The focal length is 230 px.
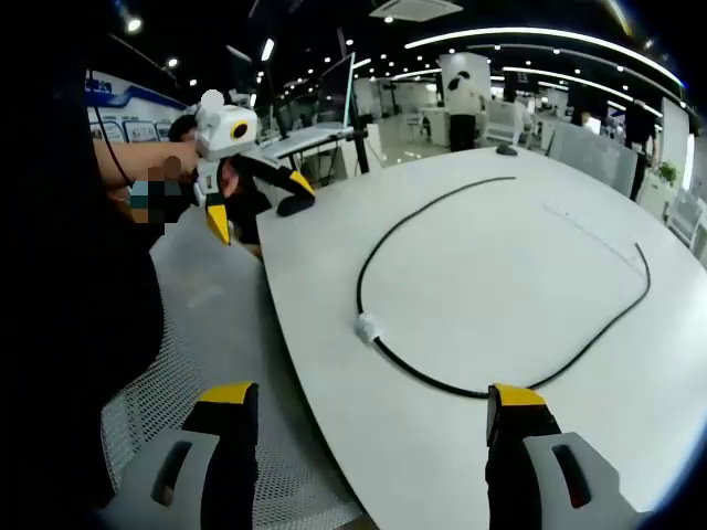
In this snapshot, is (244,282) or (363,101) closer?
(244,282)

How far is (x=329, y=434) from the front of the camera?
6.90 inches

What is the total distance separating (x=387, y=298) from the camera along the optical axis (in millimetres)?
290

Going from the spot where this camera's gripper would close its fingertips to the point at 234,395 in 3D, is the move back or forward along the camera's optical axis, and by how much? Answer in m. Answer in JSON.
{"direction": "back", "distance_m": 0.047}

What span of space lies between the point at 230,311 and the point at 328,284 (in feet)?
0.47

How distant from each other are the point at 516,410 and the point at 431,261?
272 mm

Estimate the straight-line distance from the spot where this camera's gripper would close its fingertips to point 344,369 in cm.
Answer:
10.9

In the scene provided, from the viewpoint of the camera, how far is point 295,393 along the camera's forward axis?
22.6 centimetres

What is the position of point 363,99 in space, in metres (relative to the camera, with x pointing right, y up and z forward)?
(-0.006, 4.014, 4.264)

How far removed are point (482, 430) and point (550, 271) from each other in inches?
10.01

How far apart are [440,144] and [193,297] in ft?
14.48

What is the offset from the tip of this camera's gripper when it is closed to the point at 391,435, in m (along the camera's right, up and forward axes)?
(0.020, -0.077, 0.042)

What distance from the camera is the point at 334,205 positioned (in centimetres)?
52.4

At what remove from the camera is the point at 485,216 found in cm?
39.8

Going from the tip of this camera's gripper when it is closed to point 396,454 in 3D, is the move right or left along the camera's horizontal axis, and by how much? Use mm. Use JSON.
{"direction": "right", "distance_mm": 23}

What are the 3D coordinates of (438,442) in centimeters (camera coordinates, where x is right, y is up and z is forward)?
(6.3, -14.2, 15.5)

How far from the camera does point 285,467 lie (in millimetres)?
143

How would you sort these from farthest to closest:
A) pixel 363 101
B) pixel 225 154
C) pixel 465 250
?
pixel 363 101 → pixel 465 250 → pixel 225 154

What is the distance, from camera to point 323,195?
58.3 cm

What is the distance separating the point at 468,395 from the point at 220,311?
29.3 centimetres

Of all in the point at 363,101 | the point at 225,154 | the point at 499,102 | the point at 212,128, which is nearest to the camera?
the point at 212,128

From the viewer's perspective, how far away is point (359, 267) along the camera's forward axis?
343 mm

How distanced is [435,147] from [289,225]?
4211 mm

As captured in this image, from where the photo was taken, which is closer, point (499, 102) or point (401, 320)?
point (401, 320)

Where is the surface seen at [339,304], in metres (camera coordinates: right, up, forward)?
(-0.031, -0.037, 0.295)

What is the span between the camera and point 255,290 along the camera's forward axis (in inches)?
13.57

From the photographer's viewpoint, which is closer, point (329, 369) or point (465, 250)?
point (329, 369)
